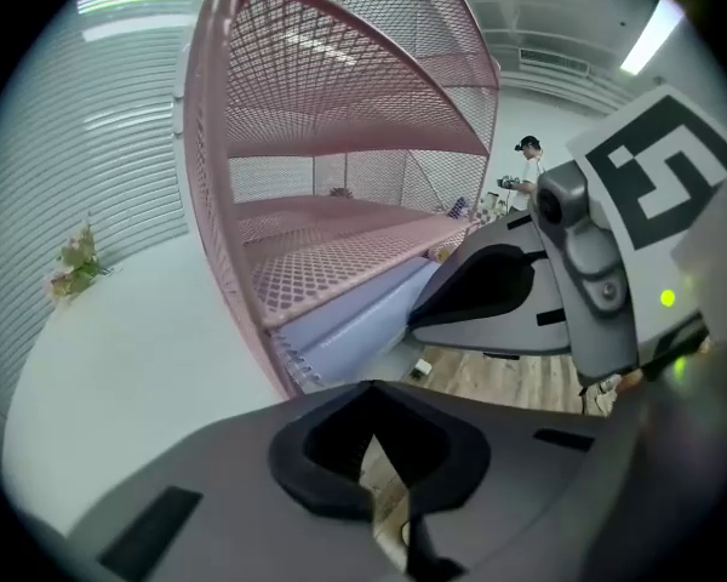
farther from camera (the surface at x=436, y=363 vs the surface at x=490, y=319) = surface at x=436, y=363
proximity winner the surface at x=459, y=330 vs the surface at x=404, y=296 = surface at x=459, y=330
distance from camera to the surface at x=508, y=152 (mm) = 1754
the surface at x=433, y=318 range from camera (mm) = 123
